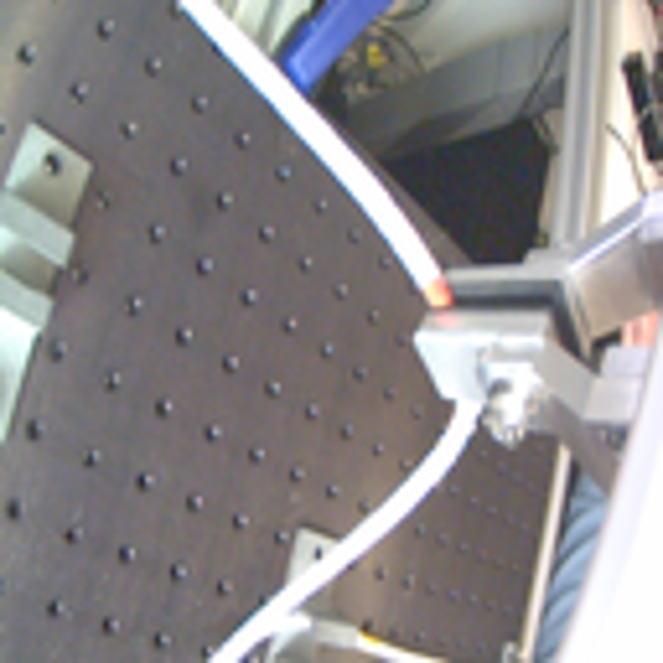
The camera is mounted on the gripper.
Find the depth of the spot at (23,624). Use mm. Around 183 mm
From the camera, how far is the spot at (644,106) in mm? Around 549 mm
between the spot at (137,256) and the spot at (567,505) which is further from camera The spot at (567,505)
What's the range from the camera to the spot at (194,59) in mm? Around 231 mm
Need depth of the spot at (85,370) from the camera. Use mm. Around 203 mm
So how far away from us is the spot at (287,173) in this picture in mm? Around 261 mm
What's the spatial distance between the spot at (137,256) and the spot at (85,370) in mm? Around 41 mm
